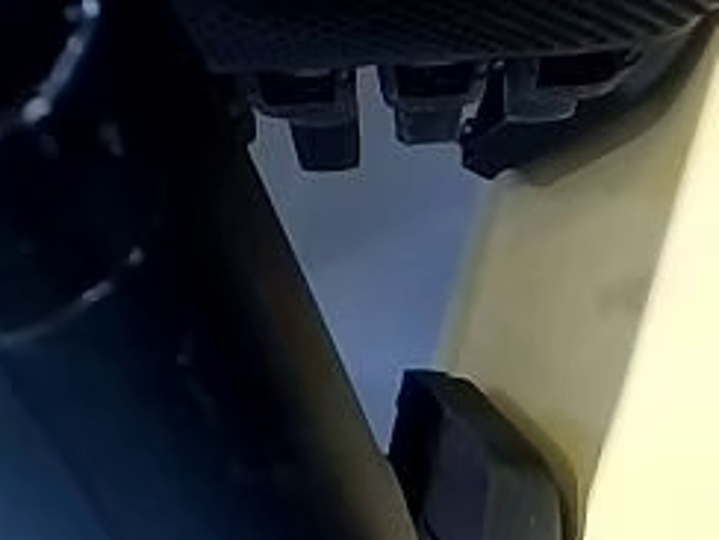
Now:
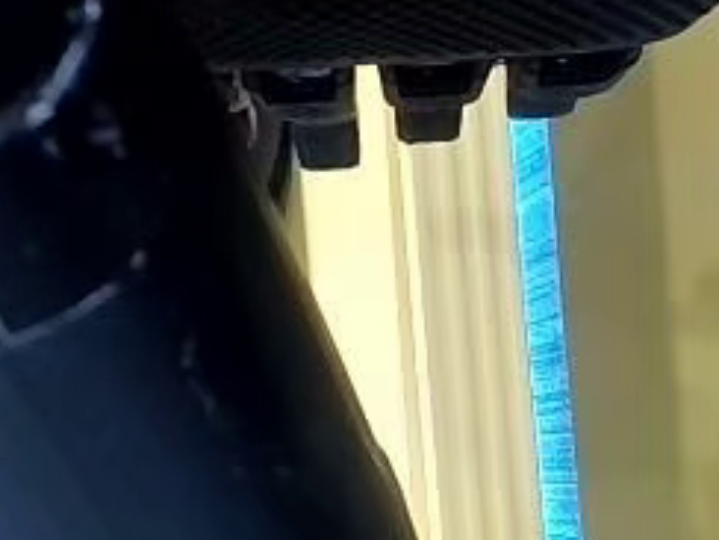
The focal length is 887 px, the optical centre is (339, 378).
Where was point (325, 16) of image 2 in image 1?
on the gripper
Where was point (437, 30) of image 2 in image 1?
on the gripper
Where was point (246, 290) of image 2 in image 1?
on the gripper
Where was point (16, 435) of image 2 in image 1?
on the gripper
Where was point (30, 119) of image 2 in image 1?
on the gripper
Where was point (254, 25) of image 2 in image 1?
on the gripper
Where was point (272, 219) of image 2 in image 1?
on the gripper
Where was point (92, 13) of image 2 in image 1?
on the gripper
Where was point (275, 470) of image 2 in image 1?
on the gripper
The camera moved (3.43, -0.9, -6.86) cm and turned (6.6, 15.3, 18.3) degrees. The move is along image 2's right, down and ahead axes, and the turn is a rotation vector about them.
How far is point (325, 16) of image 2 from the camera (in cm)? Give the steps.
Match in image 1: it moves with the camera, so can't triangulate
Depth by eye ≈ 6.6 cm
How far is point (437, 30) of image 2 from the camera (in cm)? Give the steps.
Match in image 1: it moves with the camera, so can't triangulate
Depth by eye ≈ 7.0 cm
